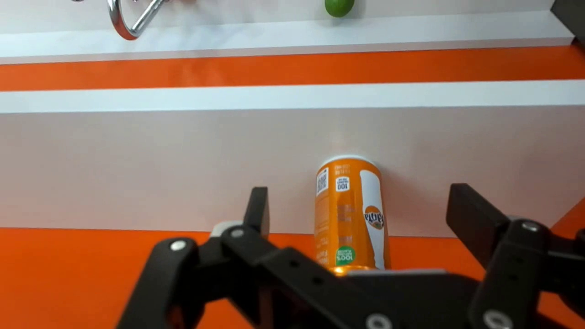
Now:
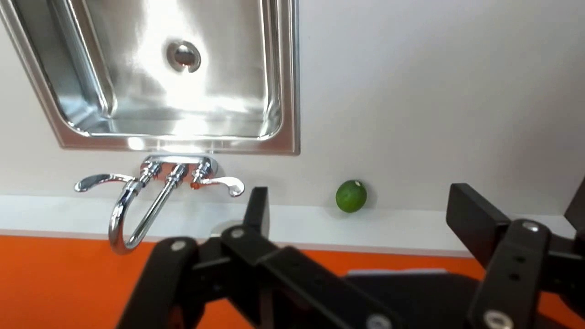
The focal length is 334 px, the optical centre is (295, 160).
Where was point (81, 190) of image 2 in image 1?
[76, 0]
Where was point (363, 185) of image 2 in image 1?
out of view
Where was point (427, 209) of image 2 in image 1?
[415, 13]
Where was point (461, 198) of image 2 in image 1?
on the gripper
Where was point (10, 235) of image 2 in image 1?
[24, 62]
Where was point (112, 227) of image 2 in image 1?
[111, 8]
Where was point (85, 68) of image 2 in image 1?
out of view
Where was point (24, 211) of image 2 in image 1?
[31, 43]
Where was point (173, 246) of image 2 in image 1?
on the gripper
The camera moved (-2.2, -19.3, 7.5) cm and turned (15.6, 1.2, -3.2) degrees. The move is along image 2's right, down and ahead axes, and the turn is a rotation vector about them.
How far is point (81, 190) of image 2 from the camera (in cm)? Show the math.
Match in image 1: (76, 0)
Lens distortion: small
Without the rotation = (76, 0) rotated by (-15.6, -1.2, 3.2) degrees = (92, 89)
Parallax in y = 89 - 190 = -101 px
Pixels from centre = 89 - 160 = -71 px
Depth = (focal length · move down - pixels from centre · move ahead) / parallax = (334 · (-19.3) - (-71) · 7.5) / (-101) = (-6446.2 - (-532.5)) / (-101) = -5913.7 / (-101) = 58.6 cm
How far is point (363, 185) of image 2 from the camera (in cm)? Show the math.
Match in image 1: out of view, so can't triangulate
Estimated depth ≈ 66.3 cm
